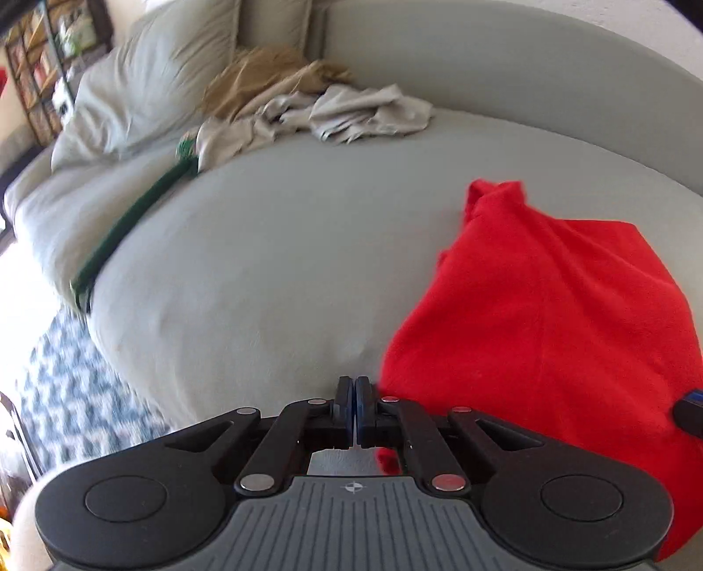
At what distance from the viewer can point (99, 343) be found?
23.5 cm

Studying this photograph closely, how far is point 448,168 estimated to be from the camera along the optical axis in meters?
0.340

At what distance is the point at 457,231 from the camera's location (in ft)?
0.844

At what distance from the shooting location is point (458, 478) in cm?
6.0

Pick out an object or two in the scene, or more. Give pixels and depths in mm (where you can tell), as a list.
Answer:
- grey sofa seat [273, 263]: 229 mm
- patterned rug [74, 387]
- red garment [548, 316]

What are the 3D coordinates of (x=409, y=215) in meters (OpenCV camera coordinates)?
(0.047, -0.080, 0.273)

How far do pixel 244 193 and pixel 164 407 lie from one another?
23.2 centimetres

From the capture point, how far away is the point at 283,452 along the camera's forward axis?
0.071 meters

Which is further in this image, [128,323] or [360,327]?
[128,323]

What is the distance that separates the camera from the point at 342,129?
408 millimetres

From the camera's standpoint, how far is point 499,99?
0.465m

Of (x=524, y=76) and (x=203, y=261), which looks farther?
(x=524, y=76)

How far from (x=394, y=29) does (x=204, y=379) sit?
70.4 cm

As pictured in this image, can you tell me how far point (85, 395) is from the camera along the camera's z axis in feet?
1.882

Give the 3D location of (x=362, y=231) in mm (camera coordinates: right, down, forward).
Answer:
(5, -61, 257)

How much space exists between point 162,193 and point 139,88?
48.1 centimetres

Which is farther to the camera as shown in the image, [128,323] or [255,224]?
[255,224]

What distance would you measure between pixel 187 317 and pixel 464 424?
0.621ft
